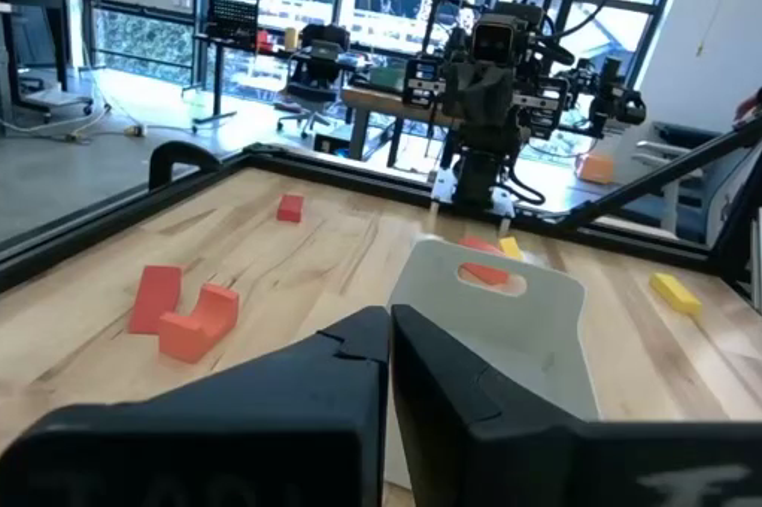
<question>For alignment with the red bar block at pixel (191, 334), what lateral step should the arm take? No need to be exact. Answer in a sentence.</question>
<answer>Centering the tool tip on the red bar block at pixel (191, 334) calls for a sideways translation of 12 centimeters to the left.</answer>
<question>From where this photo was taken, how far away is the red bar block at pixel (191, 334)? No need to be exact. Answer in a sentence.</question>
<answer>The distance between the lens and the red bar block at pixel (191, 334) is 34 centimeters.</answer>
